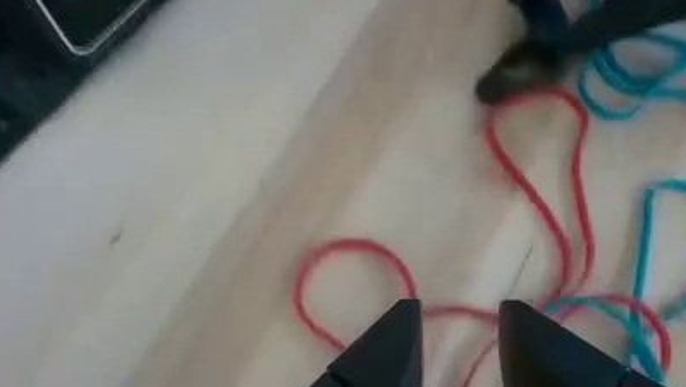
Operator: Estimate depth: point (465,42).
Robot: 20.9 cm
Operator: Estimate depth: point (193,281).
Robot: 16.5 cm
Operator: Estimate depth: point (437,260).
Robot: 16.8 cm
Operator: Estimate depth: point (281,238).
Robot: 17.1 cm
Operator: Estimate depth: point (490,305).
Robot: 16.2 cm
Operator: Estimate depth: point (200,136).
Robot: 18.7 cm
